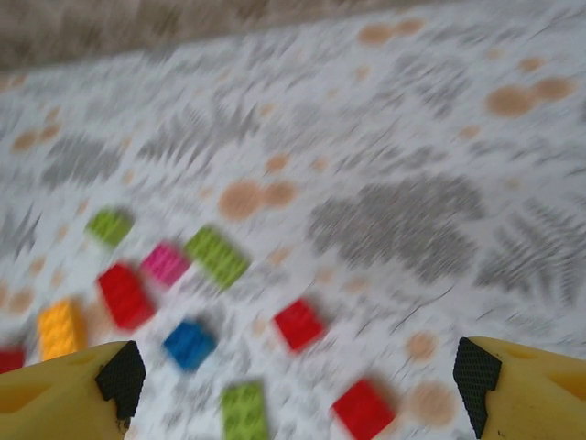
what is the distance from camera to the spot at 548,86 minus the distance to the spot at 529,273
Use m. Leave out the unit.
0.073
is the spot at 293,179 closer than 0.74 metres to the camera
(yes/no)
yes
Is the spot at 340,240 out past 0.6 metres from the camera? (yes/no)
no
